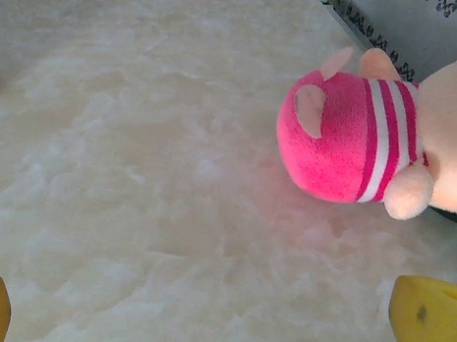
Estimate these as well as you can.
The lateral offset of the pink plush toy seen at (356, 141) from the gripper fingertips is 86 millimeters to the right.
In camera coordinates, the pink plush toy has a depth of 210 millimeters.
